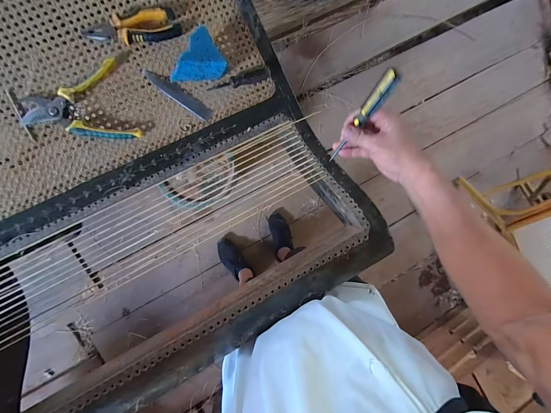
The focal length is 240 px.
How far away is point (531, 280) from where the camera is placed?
27.6 centimetres

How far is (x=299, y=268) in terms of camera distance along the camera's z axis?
414 mm

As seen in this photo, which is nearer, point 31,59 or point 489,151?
point 31,59

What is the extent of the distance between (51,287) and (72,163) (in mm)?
961

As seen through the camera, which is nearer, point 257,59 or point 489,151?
point 257,59

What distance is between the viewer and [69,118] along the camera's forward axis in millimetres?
434

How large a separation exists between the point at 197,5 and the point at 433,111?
1454 mm

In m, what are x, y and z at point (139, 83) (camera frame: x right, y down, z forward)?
(-0.259, -0.233, 0.457)

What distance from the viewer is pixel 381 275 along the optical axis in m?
1.417

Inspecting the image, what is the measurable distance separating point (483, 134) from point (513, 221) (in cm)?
55.4

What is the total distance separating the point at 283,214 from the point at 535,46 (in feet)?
6.168

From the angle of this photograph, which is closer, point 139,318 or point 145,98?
point 145,98

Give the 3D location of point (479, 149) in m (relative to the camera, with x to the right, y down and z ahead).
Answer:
(1.236, -0.348, 1.453)

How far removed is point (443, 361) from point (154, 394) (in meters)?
1.520

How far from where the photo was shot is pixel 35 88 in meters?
0.418

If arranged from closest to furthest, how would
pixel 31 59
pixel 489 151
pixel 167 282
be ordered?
pixel 31 59, pixel 167 282, pixel 489 151

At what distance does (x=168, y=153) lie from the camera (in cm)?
48.1

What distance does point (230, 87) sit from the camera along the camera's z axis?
0.487 m

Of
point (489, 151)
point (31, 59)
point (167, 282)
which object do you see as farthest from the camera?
point (489, 151)

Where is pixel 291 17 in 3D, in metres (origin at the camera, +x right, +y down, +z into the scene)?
(0.081, -0.934, 1.190)

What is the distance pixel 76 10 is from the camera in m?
0.419

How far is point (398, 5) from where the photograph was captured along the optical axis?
4.409ft

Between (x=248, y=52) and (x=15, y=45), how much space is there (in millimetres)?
399
